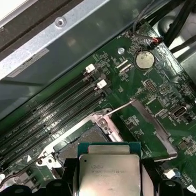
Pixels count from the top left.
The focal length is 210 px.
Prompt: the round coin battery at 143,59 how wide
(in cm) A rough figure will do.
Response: Looks like 2 centimetres.

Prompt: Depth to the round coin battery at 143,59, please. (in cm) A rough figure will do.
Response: 23 centimetres or so.

